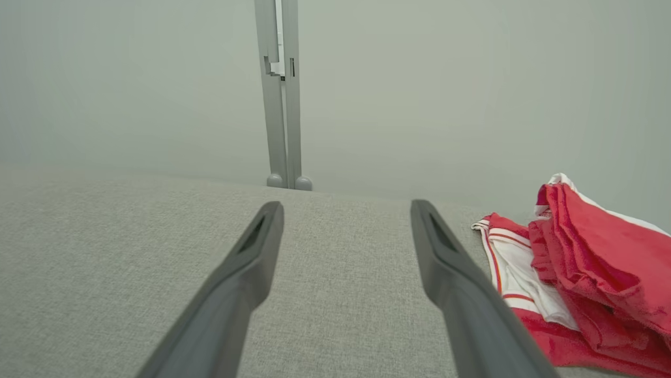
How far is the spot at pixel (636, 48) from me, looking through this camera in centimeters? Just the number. 52.6
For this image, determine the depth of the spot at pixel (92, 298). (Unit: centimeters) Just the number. 26.2
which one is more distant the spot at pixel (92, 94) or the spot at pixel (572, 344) spot at pixel (92, 94)
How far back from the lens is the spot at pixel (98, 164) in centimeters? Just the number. 85.0
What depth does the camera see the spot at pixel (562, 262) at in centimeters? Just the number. 24.8
